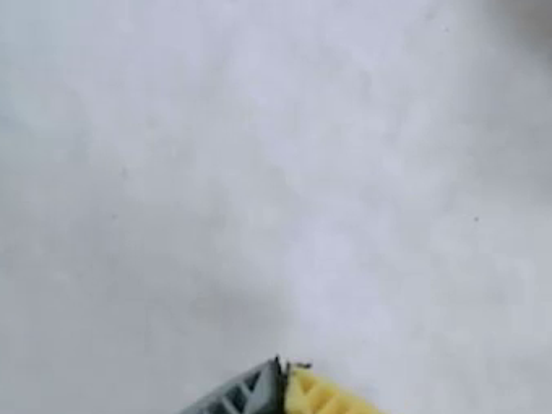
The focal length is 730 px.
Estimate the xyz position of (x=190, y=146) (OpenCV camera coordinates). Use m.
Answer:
(-0.019, -0.013, 0.167)

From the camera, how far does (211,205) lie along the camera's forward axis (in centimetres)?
16.5

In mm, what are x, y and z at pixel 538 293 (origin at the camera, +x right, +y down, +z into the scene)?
(57, 18, 154)

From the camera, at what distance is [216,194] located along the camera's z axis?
0.542 ft

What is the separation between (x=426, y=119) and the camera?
0.531 feet

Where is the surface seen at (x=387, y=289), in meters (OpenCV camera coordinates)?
(0.024, 0.018, 0.158)

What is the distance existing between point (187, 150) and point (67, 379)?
57 mm

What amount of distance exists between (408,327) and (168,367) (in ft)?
0.176

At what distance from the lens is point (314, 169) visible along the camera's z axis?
6.43 inches

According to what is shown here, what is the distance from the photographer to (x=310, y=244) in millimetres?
161

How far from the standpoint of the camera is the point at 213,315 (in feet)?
0.531

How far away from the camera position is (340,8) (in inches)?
6.58

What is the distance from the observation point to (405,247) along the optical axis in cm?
15.9

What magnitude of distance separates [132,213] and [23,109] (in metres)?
0.035

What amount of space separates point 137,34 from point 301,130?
0.043m

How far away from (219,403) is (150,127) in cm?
7.6

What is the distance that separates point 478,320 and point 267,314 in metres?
0.046

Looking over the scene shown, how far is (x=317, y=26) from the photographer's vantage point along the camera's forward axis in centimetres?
16.7
